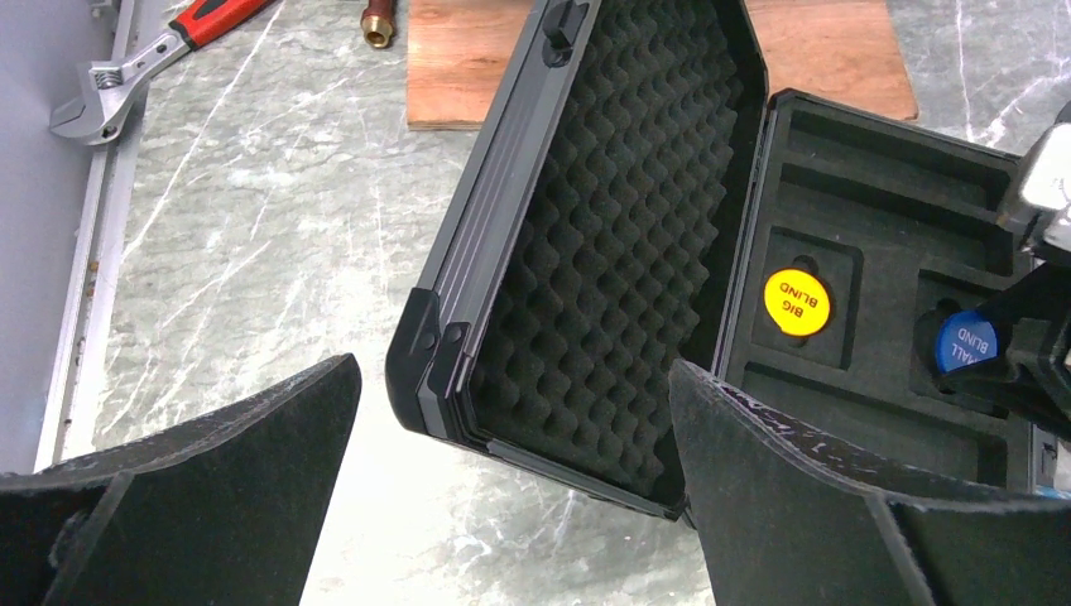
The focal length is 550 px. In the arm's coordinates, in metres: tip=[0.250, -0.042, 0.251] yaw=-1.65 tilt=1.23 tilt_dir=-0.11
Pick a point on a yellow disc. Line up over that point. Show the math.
Yellow disc: pixel (793, 293)
Spot straight below the gripper: (503, 412)
Gap right in the picture ≈ 0.205 m
Gap up in the picture ≈ 0.106 m
Picture right, in the arm's axes = (cos(yaw), sin(yaw)) = (cos(-1.65), sin(-1.65)) = (-0.079, -0.997)
Picture up, in the arm's axes = (-sin(yaw), cos(yaw)) = (0.997, -0.079)
Move = gap right · picture right + gap up · picture up = 0.205 · (-0.079, -0.997) + 0.106 · (0.997, -0.079) = (0.089, -0.213) m
Target = tip + move = (0.250, -0.042) + (0.089, -0.213) = (0.339, -0.255) m
Distance to move = √(0.089² + (-0.213)²) = 0.231 m
Lined up to begin with (within 0.02 m)? 0.231 ≥ 0.02, so no
